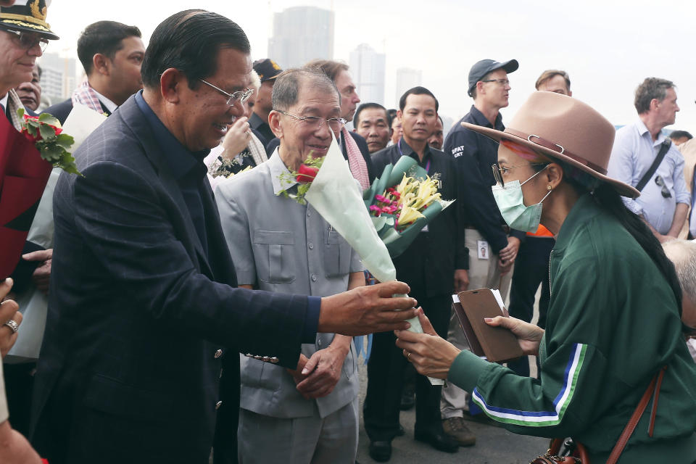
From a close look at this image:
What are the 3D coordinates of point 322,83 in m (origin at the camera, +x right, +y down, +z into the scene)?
(-0.14, -0.78, 3.14)

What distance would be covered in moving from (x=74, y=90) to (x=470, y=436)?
4159 millimetres

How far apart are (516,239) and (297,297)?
160 inches

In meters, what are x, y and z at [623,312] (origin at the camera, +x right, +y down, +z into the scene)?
(0.95, 0.28, 2.05)

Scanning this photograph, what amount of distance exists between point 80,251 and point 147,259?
255mm

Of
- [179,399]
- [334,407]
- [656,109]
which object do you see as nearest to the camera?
[179,399]

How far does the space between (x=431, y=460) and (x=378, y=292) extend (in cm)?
314

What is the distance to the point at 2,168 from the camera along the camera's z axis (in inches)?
65.3

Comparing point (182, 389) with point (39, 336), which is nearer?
point (182, 389)

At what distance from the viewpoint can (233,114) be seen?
2146mm

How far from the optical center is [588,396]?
203 cm

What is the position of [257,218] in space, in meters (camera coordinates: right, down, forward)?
(-0.44, -0.07, 2.89)

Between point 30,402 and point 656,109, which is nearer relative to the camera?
point 30,402

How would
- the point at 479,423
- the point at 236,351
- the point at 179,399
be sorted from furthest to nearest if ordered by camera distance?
1. the point at 479,423
2. the point at 236,351
3. the point at 179,399

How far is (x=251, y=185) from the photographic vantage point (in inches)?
116

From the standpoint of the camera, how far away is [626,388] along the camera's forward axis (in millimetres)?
2041

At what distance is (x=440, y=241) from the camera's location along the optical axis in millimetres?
4992

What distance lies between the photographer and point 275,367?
2.79 metres

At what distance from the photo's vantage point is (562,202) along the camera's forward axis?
2.46 metres

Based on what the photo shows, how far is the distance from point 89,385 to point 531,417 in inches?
59.7

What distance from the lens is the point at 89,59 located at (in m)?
4.16

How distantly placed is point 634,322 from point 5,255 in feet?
6.64
